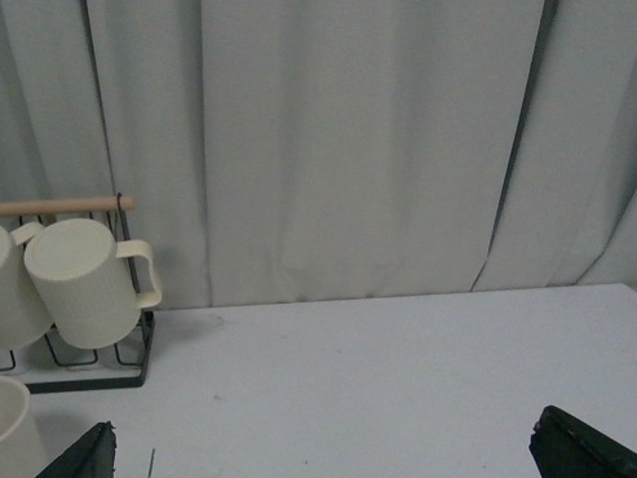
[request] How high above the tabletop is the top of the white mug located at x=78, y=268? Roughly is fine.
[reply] 0.17 metres
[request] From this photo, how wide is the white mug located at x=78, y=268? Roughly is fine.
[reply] 0.10 metres
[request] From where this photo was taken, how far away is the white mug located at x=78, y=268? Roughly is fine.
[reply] 0.42 metres
